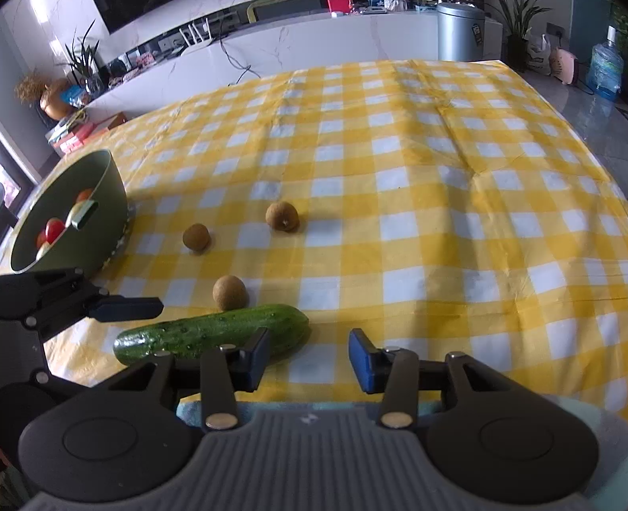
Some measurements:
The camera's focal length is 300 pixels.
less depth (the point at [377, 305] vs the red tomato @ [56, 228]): point at [377, 305]
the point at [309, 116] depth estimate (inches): 14.5
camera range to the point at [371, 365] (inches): 3.8
